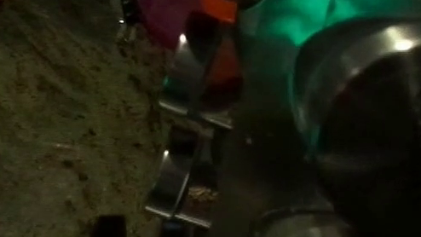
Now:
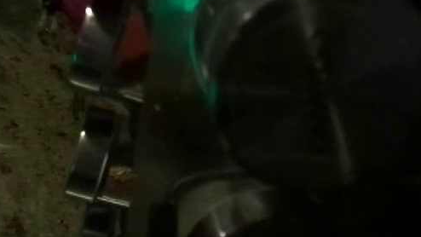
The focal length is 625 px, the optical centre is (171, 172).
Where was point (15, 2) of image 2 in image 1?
[97, 13]
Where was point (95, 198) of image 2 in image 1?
[173, 215]
